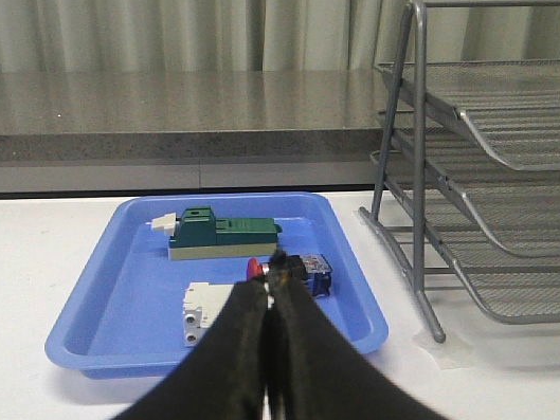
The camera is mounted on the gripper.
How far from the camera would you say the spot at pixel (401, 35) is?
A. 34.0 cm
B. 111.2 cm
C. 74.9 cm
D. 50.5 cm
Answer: D. 50.5 cm
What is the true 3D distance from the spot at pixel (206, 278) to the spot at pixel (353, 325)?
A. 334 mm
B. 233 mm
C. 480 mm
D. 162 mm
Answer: D. 162 mm
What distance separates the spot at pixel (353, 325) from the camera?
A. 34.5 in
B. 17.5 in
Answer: B. 17.5 in
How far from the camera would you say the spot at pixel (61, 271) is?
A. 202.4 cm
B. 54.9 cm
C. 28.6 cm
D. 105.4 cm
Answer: B. 54.9 cm
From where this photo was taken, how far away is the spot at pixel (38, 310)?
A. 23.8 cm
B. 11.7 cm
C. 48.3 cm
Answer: C. 48.3 cm
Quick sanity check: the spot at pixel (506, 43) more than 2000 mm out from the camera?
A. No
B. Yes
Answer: A. No
